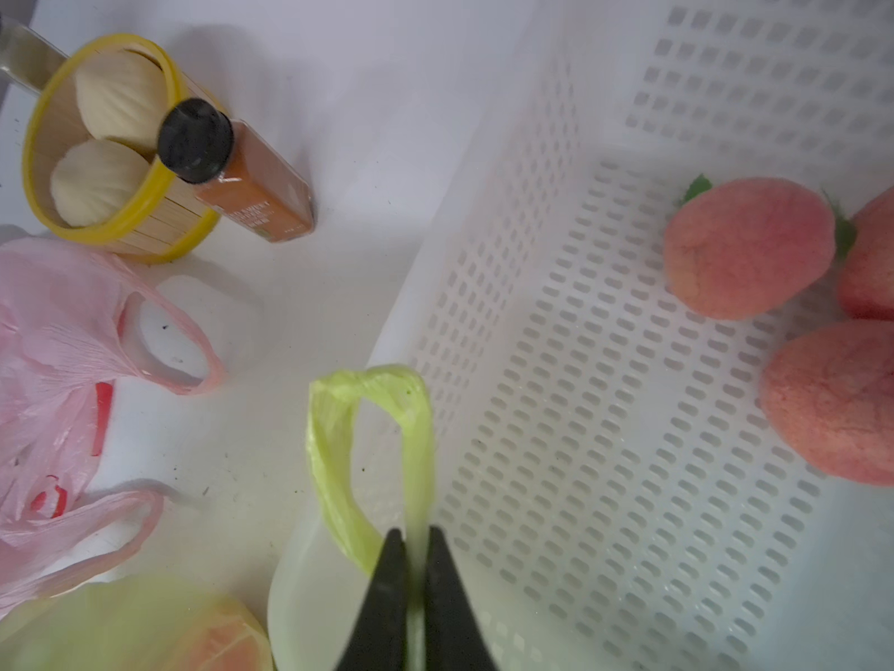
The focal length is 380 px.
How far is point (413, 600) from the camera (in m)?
0.081
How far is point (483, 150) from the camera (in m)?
0.164
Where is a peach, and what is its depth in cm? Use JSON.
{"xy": [852, 383], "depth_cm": 15.6}
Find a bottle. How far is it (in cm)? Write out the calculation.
Pixel: (248, 185)
Edge pixels: (208, 205), (266, 143)
Size in the image = √((266 − 208)² + (205 − 143)²) = 85 px
Physical size ≈ 5.2 cm
Depth = focal length × physical size ÷ size in the image = 380 × 5.2 ÷ 85 = 23.2 cm
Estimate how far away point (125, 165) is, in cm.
29.3
